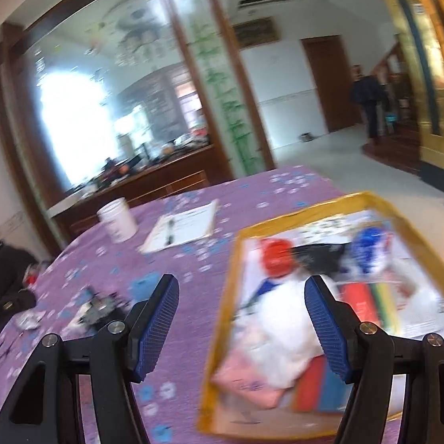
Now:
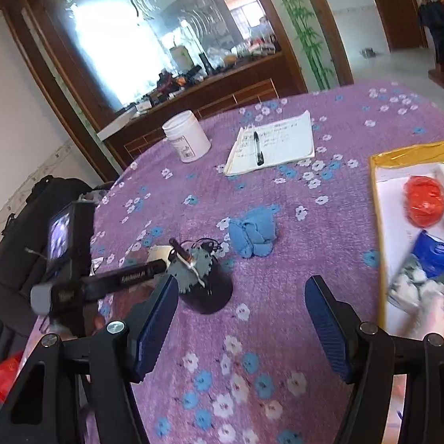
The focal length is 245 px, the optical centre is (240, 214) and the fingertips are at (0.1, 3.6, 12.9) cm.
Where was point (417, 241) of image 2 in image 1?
[262, 286]
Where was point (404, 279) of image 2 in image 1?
[243, 311]
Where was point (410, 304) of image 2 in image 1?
[243, 327]
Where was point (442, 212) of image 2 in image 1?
[292, 264]
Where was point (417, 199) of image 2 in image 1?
[266, 256]
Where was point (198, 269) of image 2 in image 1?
[105, 309]
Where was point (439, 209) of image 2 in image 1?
[286, 261]
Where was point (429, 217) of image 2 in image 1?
[276, 268]
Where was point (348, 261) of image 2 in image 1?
[212, 307]
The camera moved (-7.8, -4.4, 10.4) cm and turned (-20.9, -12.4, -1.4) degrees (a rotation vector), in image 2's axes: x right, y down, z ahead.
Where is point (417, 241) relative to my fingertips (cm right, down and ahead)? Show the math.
Match in image 1: (262, 286)
Lens distortion: too large to triangulate
Depth ≈ 18.1 cm
Right of the camera ≈ 16.4 cm
Down from the camera ≈ 2.4 cm
Offset = (right, down, depth) − fingertips = (16.4, 2.4, 18.1) − (0.1, 3.6, 12.9) = (16.3, -1.2, 5.2) cm
Between the fingers? no
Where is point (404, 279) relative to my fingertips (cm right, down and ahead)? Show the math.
Match in image 1: (243, 311)
Lens distortion: too large to triangulate
Depth ≈ 16.6 cm
Right of the camera ≈ 13.8 cm
Down from the camera ≈ 5.4 cm
Offset = (right, down, depth) − fingertips = (13.8, 5.4, 16.6) − (0.1, 3.6, 12.9) = (13.7, 1.8, 3.7) cm
Between the fingers? no
